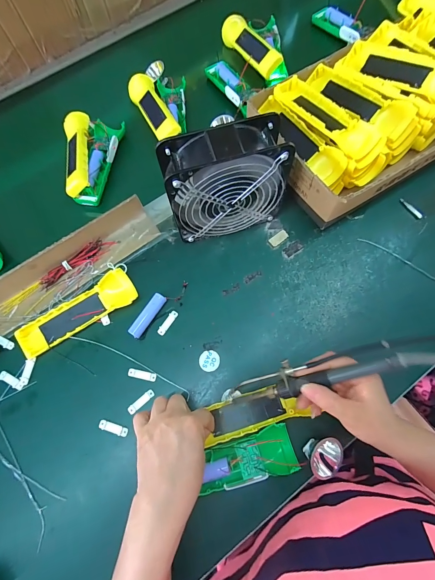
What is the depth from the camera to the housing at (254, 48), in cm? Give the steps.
Opposite edges: (223, 21), (285, 79)
True size across the line of sight ≈ 16.2 cm
Apparent size = √((285 - 223)² + (79 - 21)²) = 85 px
Focal length ≈ 290 px
Distance = focal length × true size / apparent size = 290 × 16.2 / 85 = 55.3 cm
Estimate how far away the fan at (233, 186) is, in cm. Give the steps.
Opposite edges: (164, 186), (294, 153)
True size across the line of sight ≈ 17.7 cm
Apparent size = √((294 - 164)² + (186 - 153)²) = 134 px
Distance = focal length × true size / apparent size = 290 × 17.7 / 134 = 38.3 cm
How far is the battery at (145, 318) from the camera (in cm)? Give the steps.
Opposite edges: (162, 295), (132, 336)
True size across the line of sight ≈ 6.9 cm
Apparent size = √((162 - 132)² + (336 - 295)²) = 51 px
Distance = focal length × true size / apparent size = 290 × 6.9 / 51 = 39.2 cm
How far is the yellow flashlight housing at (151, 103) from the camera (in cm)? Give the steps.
Opposite edges: (133, 75), (170, 137)
True size across the line of sight ≈ 12.9 cm
Apparent size = √((170 - 133)² + (137 - 75)²) = 72 px
Distance = focal length × true size / apparent size = 290 × 12.9 / 72 = 52.0 cm
